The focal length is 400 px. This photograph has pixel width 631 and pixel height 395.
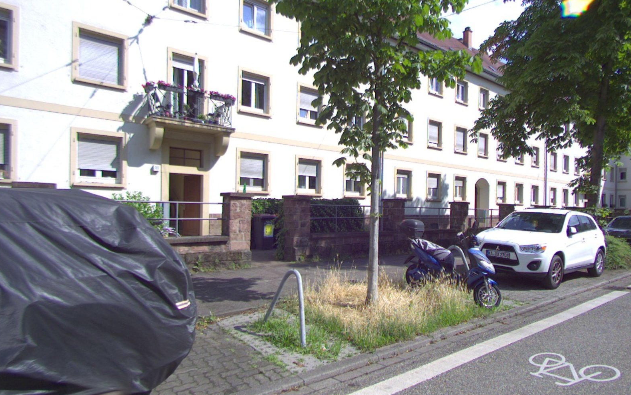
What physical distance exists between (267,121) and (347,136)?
10832 mm

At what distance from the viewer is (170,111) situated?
13.5 metres

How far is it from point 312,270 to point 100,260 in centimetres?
583

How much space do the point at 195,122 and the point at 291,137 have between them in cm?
446

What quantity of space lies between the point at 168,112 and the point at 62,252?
37.3 feet

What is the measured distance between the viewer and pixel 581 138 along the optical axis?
42.4 ft

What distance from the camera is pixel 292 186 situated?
1690cm

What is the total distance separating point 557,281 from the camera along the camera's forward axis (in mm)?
8016

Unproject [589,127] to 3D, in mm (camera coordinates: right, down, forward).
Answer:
(8469, -2072, 11911)

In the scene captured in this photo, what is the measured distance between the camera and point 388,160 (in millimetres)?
20467

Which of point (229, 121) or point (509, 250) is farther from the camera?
point (229, 121)

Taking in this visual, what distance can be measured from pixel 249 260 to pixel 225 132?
6091mm

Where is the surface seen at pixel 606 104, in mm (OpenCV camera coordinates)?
(8410, -2575, 11126)

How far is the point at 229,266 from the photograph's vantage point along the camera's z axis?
8525mm

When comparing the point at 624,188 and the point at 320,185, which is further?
the point at 624,188

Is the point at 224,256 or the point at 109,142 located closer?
the point at 224,256

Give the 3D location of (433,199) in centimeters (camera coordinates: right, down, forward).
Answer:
(683, 11, 2273)

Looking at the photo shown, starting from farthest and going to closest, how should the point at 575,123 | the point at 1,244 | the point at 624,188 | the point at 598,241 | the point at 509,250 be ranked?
the point at 624,188, the point at 575,123, the point at 598,241, the point at 509,250, the point at 1,244

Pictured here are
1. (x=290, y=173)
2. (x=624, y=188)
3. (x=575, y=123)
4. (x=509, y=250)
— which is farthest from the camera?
(x=624, y=188)

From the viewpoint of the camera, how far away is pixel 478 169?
25.7 m

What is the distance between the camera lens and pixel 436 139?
76.0 ft

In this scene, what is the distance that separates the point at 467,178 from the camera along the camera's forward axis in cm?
2493

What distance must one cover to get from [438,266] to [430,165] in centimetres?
1673
